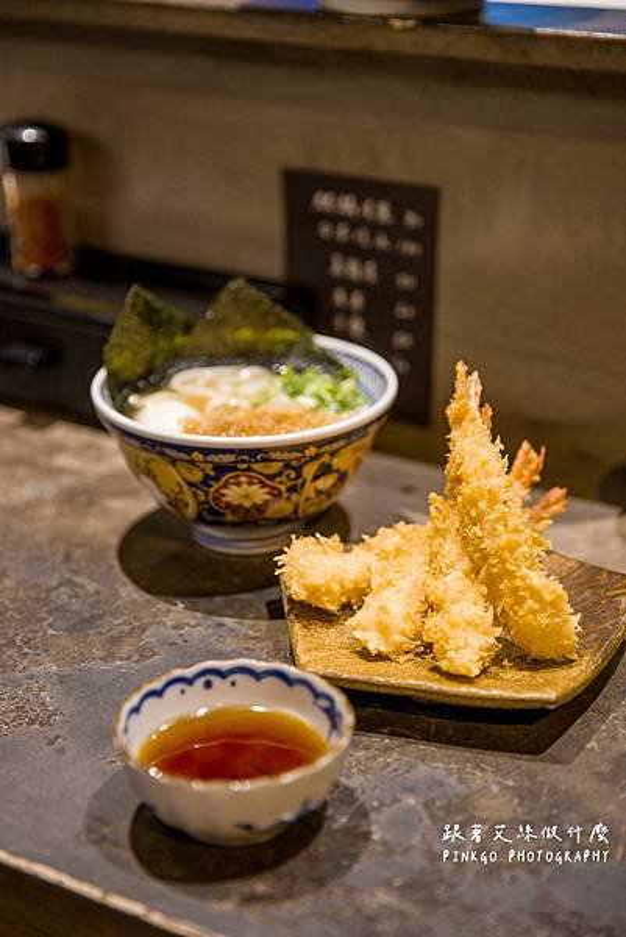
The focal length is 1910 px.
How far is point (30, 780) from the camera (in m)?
0.88
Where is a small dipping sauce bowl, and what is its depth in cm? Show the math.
Position in the image: (252, 795)
Opposite edges: (124, 758), (348, 739)
Size in the image = sqrt((348 - 124)^2 + (758 - 739)^2) = 225 px
Physical size ≈ 10.0 cm
Depth = focal length * physical size / size in the image = 1910 * 10.0 / 225 = 84.9 cm
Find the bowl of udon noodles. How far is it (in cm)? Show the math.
Position in the image: (250, 434)
Opposite edges: (125, 456), (387, 413)
Size in the image = sqrt((387 - 125)^2 + (456 - 413)^2) = 266 px
Physical size ≈ 14.5 cm
Depth = focal length * physical size / size in the image = 1910 * 14.5 / 266 = 104.1 cm
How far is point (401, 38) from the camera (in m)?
1.07
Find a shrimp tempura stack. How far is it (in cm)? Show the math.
Position in the image: (450, 559)
Opposite edges: (350, 625), (562, 491)
Size in the image = sqrt((562 - 350)^2 + (625 - 491)^2) = 251 px
Physical size ≈ 12.4 cm
Depth = focal length * physical size / size in the image = 1910 * 12.4 / 251 = 94.4 cm
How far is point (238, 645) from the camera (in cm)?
97.8
